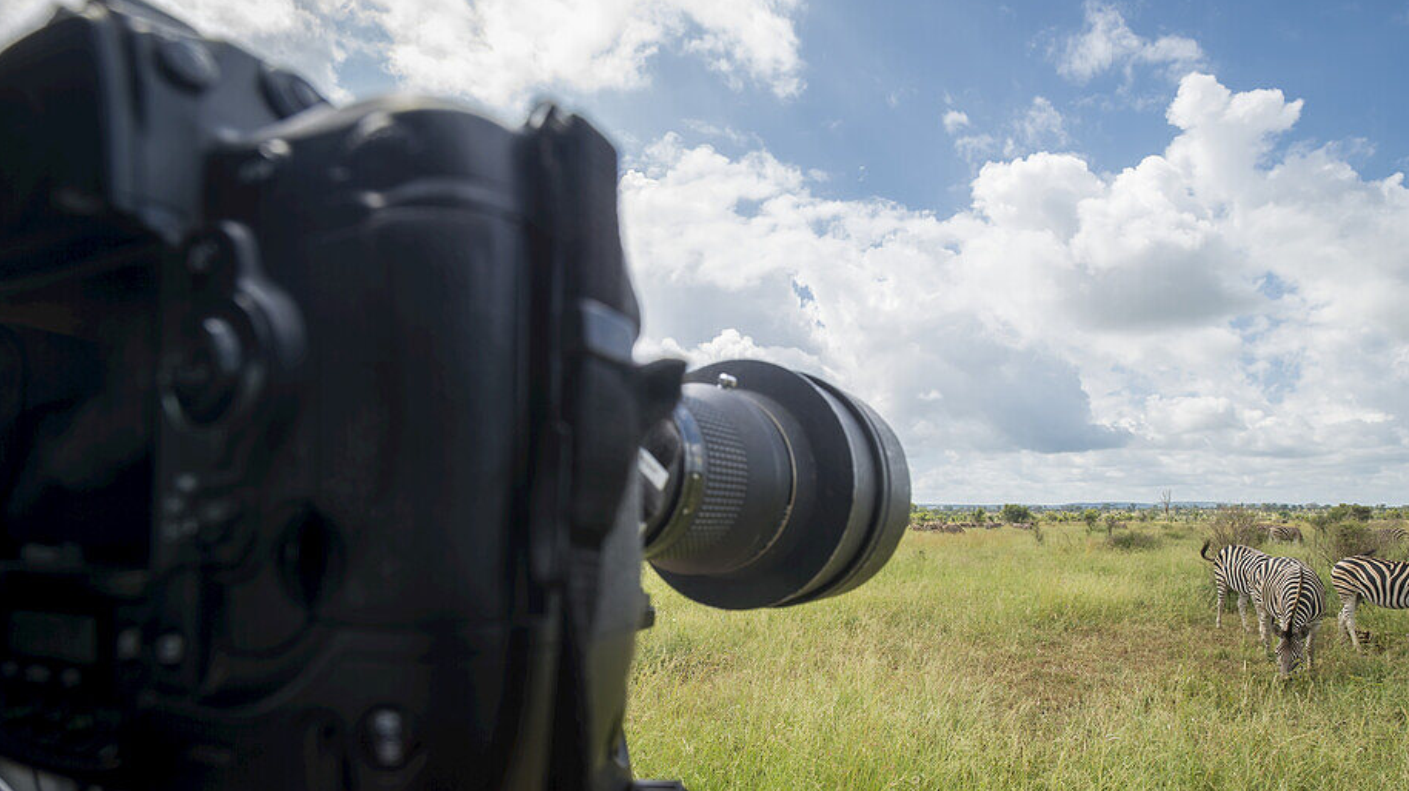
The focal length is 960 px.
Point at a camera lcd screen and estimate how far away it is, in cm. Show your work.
Pixel: (63, 431)
Endpoints: (50, 564), (77, 296)
Span in the image = √((77 - 50)² + (564 - 296)²) = 269 px
Physical span ≈ 5.0 cm
Depth = focal length × physical span / span in the image = 960 × 5.0 / 269 = 17.8 cm
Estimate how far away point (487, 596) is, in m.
0.157
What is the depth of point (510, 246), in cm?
16.0
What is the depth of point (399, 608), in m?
0.154
